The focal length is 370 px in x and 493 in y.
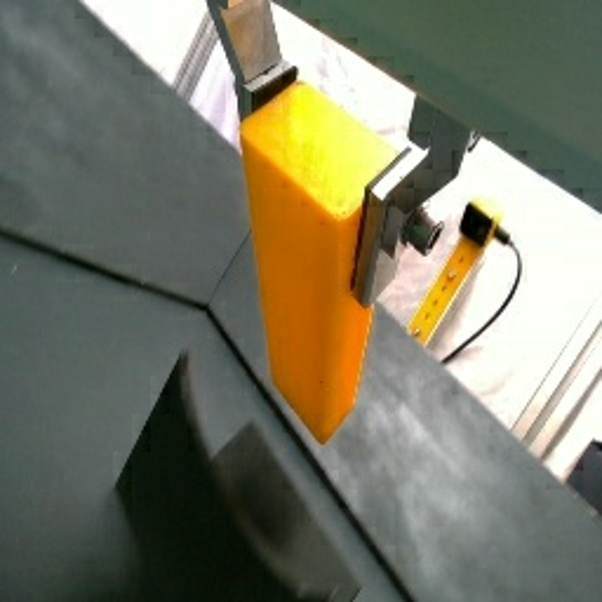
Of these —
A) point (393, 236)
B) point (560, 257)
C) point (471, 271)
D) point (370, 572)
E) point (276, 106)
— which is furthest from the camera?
point (471, 271)

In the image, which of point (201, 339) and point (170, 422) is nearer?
point (170, 422)

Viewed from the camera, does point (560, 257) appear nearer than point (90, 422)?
No

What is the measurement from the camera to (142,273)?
421mm

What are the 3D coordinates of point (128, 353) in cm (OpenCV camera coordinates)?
(-14.4, 3.3, 31.8)

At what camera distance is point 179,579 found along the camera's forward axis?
18.5 centimetres

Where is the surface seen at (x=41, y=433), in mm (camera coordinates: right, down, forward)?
(-143, 55, 206)

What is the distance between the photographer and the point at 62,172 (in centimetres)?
35.1

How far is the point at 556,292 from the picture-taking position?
512 millimetres

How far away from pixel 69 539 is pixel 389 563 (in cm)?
27.9

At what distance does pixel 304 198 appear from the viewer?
0.114m

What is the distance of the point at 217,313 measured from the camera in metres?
0.503

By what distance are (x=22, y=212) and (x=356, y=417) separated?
0.365 metres

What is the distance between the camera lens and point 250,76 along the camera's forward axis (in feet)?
0.424

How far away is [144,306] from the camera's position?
40.1 cm

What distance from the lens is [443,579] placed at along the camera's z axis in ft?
1.115

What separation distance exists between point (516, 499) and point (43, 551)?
41.7cm

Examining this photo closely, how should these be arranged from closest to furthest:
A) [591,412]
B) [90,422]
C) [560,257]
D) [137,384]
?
1. [90,422]
2. [137,384]
3. [591,412]
4. [560,257]

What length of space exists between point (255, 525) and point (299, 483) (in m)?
0.112

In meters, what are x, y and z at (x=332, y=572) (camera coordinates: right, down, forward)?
(0.025, 0.132, 0.238)

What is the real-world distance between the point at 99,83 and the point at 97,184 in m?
0.085

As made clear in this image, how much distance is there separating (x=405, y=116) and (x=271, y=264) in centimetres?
63.6

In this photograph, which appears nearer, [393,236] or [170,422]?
[393,236]
